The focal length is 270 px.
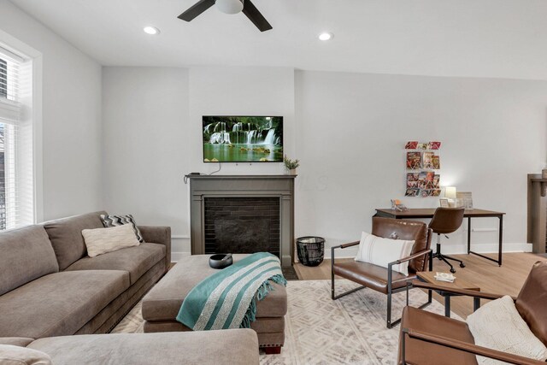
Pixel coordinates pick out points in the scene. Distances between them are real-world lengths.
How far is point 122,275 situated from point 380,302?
2.39 metres

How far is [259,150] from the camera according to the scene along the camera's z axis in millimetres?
3750

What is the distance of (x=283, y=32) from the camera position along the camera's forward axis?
2883 millimetres

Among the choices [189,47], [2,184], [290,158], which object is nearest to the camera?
[2,184]

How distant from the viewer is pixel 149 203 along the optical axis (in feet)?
12.8

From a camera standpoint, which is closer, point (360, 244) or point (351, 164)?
point (360, 244)

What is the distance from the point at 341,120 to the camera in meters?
4.05

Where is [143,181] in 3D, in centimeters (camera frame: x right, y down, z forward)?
(-190, -1, 388)

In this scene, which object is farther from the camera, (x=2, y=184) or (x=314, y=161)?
(x=314, y=161)

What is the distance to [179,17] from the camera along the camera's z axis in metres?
2.19

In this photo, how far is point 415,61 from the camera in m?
3.59

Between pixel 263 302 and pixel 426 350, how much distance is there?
97cm

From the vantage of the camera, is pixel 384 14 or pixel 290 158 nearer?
pixel 384 14

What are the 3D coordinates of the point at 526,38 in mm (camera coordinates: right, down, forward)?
(2852, -1622, 3000)

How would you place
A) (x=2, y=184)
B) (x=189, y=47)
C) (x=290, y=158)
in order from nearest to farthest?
(x=2, y=184) < (x=189, y=47) < (x=290, y=158)

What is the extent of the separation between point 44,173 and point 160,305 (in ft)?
7.09

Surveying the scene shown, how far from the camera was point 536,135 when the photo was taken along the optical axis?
4336 mm

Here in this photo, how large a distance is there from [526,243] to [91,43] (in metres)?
6.95

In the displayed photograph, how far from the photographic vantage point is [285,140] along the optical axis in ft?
12.6

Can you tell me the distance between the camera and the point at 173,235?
12.8 ft

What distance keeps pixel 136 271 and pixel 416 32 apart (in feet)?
12.3

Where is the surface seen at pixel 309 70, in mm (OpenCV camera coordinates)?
(541, -1667, 3955)

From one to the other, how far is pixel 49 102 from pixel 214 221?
90.7 inches
